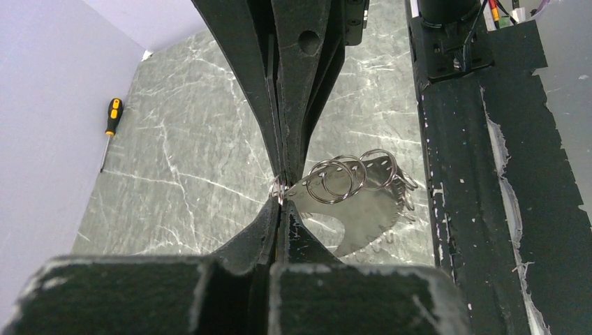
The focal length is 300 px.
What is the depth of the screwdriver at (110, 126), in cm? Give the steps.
Physical size ≈ 18.8 cm
Opposite edges: (100, 172), (118, 98)
Size in the image = √((118 − 100)² + (172 − 98)²) = 76 px
Distance = focal length × physical size / size in the image = 300 × 18.8 / 76 = 74.2 cm
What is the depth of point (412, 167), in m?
0.34
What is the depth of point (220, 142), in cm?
52.2
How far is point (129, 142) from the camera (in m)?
0.68
